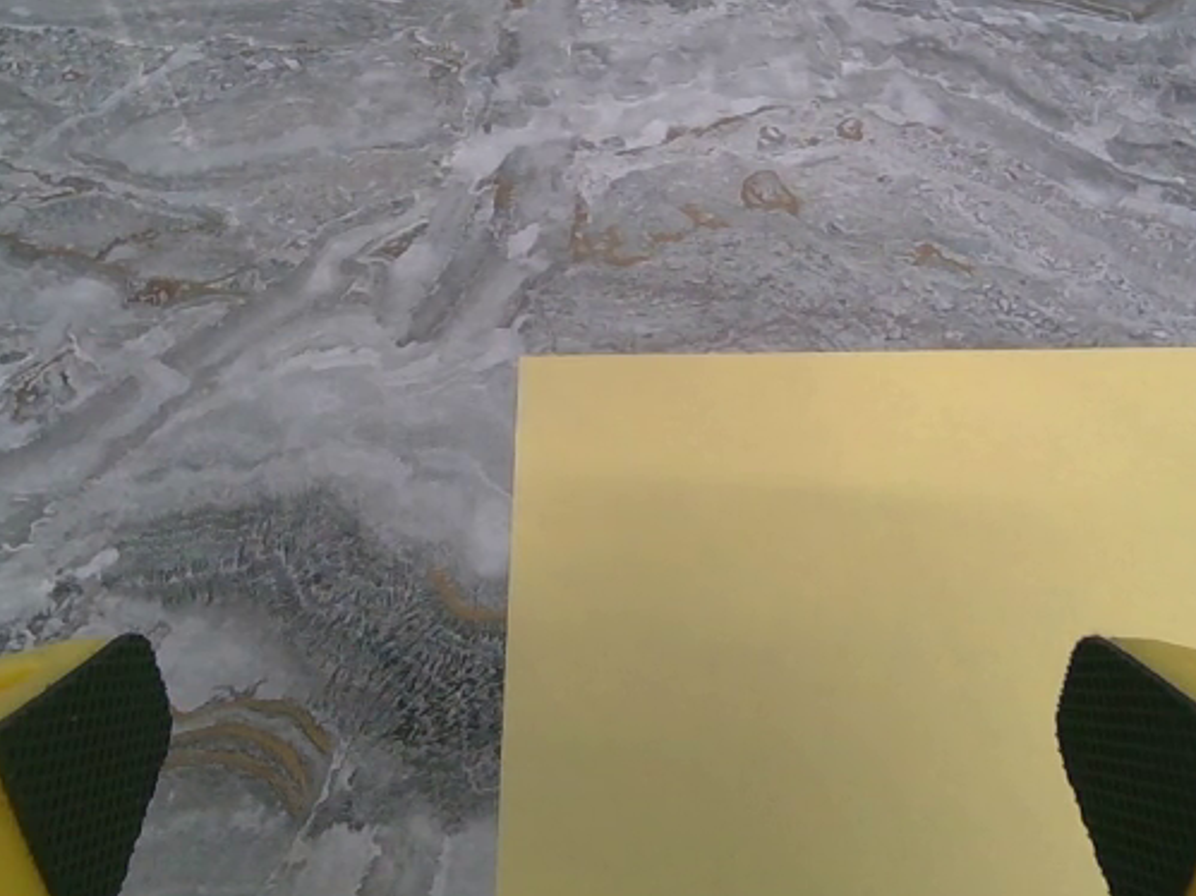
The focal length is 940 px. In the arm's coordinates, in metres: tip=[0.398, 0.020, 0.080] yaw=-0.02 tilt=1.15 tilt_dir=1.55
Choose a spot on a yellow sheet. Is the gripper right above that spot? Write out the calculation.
Yellow sheet: at (811, 578)
Spot straight below the gripper: (609, 846)
Error right in the picture ~ 0.036 m
Error up in the picture ~ 0.044 m
Picture right, in the arm's axes = (cos(yaw), sin(yaw)) = (cos(-0.02), sin(-0.02)) = (1.000, -0.020)
Picture up, in the arm's axes = (-sin(yaw), cos(yaw)) = (0.020, 1.000)
Move = error right * picture right + error up * picture up = 0.036 * (1.000, -0.020) + 0.044 * (0.020, 1.000) = (0.037, 0.043) m
Target = tip + move = (0.398, 0.020) + (0.037, 0.043) = (0.435, 0.063) m
Distance to move = sqrt(0.037**2 + 0.043**2) = 0.057 m
Lined up (within 0.02 m)? 0.057 >= 0.02, so no
